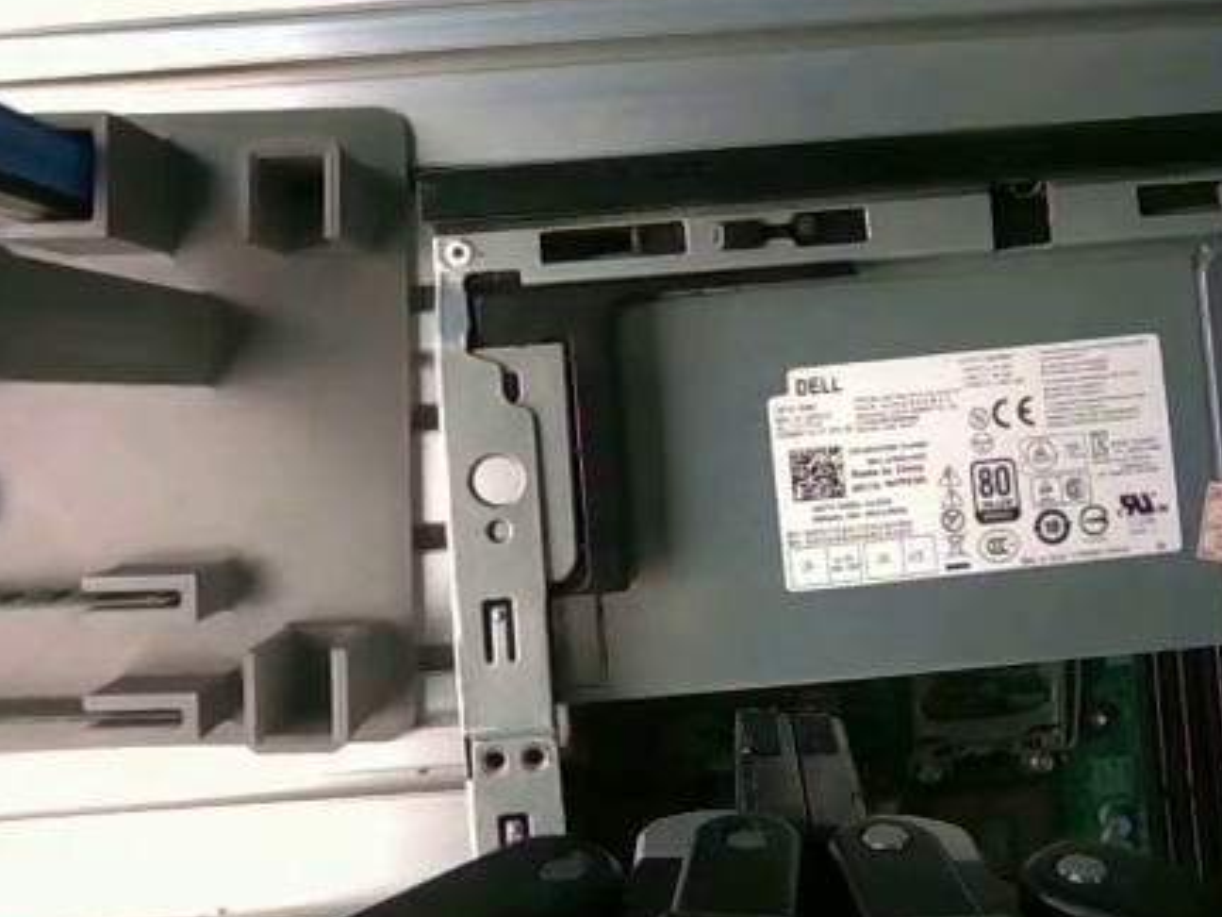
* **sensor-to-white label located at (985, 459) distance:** 0.217 meters
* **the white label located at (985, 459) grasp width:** 0.042 meters
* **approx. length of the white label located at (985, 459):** 0.077 meters
